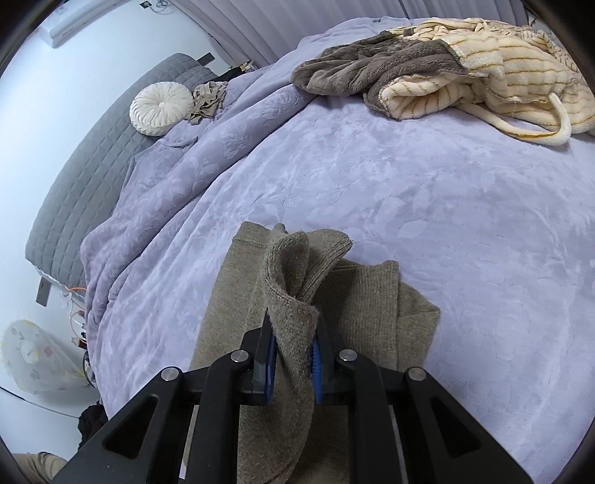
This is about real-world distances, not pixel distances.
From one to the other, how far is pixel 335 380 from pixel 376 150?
26.8 centimetres

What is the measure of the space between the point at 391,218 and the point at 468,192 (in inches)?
3.23

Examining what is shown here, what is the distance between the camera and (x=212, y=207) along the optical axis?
0.40 m

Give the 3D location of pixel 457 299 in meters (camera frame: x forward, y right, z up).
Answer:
(0.141, 0.130, -0.035)

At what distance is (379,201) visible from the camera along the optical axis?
21.6cm

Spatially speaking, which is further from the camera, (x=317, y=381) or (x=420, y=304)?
(x=420, y=304)

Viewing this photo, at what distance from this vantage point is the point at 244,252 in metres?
0.24

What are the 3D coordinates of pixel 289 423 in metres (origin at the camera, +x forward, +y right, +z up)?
(0.099, -0.001, -0.091)

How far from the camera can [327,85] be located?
322 mm

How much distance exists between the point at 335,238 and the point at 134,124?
51.12 inches

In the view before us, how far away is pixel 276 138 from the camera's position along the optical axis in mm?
416

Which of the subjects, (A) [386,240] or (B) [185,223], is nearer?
(A) [386,240]

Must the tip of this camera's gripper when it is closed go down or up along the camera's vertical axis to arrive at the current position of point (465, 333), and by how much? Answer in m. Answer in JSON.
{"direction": "down", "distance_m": 0.023}

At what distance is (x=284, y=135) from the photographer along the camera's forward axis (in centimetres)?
40.8

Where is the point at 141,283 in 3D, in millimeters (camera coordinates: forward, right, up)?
(459, -356, -70)

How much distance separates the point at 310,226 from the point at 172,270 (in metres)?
0.29

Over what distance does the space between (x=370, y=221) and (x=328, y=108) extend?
0.978 ft

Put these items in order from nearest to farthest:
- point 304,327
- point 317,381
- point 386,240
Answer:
1. point 317,381
2. point 304,327
3. point 386,240

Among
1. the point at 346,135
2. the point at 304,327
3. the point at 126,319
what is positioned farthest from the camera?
the point at 126,319

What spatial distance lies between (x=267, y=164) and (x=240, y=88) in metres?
0.90

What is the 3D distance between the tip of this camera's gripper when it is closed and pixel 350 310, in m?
0.07

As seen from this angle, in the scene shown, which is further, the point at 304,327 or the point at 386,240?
the point at 386,240

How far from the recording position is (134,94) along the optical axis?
83.9 cm

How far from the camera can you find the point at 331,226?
24.2 cm

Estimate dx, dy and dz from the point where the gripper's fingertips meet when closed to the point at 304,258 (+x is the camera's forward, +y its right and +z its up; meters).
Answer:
(0.008, 0.007, 0.034)

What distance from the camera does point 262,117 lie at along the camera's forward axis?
1.383ft

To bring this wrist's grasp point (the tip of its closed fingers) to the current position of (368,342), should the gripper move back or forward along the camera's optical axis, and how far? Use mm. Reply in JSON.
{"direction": "forward", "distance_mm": 29}
